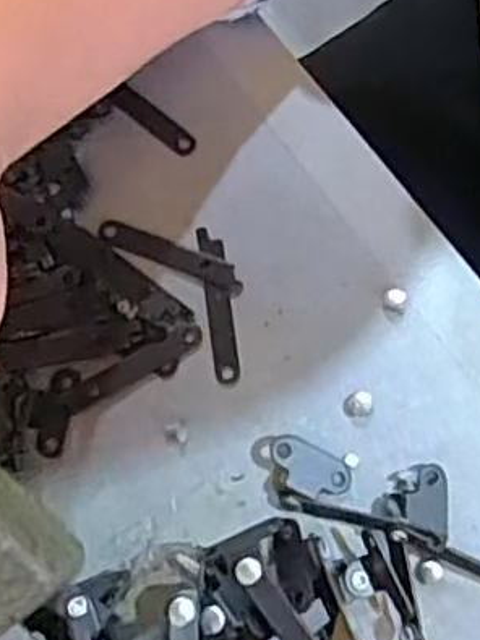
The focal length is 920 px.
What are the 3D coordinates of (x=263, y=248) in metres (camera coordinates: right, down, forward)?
(0.008, -0.025, 0.324)

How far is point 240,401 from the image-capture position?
31.8cm

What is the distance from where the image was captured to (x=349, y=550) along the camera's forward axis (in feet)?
1.001

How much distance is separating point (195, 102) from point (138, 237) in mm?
53

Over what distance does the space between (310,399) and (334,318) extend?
29mm

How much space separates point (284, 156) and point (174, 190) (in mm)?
41

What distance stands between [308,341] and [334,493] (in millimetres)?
51

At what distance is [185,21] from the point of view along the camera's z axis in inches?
11.67

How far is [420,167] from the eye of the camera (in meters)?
0.507

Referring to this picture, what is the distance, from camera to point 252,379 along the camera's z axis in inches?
12.56

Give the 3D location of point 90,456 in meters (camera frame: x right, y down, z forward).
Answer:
(-0.049, 0.045, 0.321)

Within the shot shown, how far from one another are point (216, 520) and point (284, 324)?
0.224 feet

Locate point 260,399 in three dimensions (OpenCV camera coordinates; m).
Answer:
(0.007, 0.027, 0.318)

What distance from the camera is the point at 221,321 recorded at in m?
0.322

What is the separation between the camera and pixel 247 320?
0.322 m

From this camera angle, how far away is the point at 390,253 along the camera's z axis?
31.9 centimetres

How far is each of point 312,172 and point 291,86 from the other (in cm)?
3.3

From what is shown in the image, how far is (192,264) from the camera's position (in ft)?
1.060
